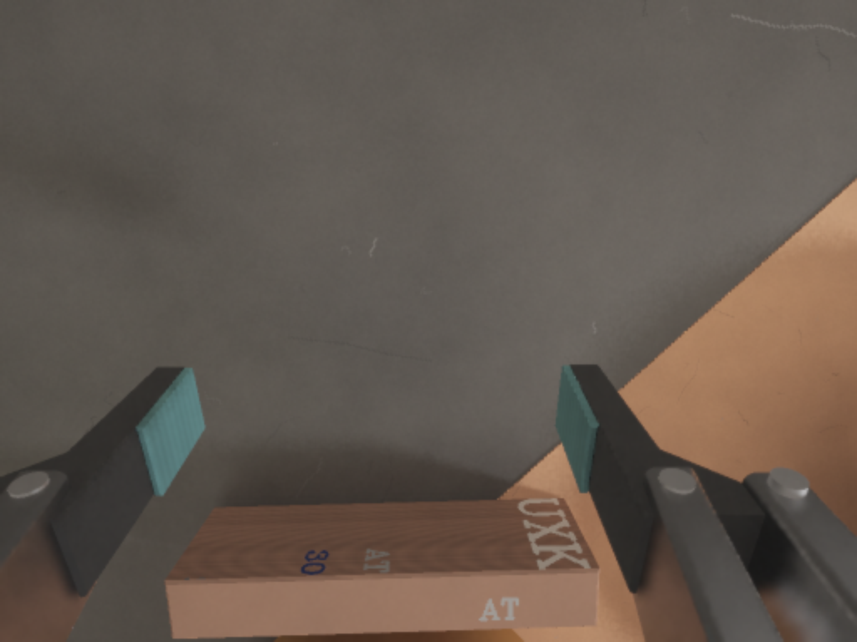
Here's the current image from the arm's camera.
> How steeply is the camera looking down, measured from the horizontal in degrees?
78°
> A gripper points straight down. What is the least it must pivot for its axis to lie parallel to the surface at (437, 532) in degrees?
0°
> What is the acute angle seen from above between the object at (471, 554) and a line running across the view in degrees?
1°
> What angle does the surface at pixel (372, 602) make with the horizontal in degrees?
0°
